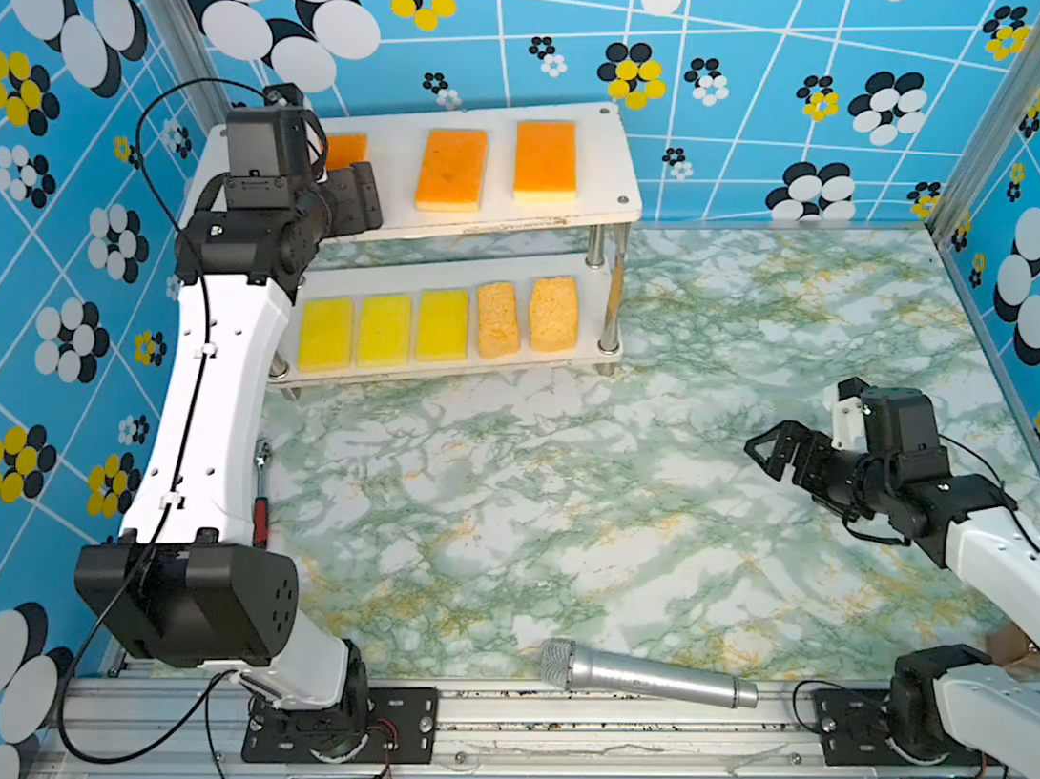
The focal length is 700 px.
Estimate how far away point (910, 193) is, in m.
1.217
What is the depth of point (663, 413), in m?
1.000
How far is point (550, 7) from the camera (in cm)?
96.6
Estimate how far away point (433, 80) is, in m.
1.059
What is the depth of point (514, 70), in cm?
104.6
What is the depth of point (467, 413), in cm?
100.2
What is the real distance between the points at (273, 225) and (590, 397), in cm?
60.5
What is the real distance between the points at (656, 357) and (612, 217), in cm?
35.5
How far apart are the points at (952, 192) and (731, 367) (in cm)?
50.8
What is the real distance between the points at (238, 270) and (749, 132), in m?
0.857
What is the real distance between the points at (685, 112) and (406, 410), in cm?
62.1
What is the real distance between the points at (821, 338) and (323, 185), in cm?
76.8
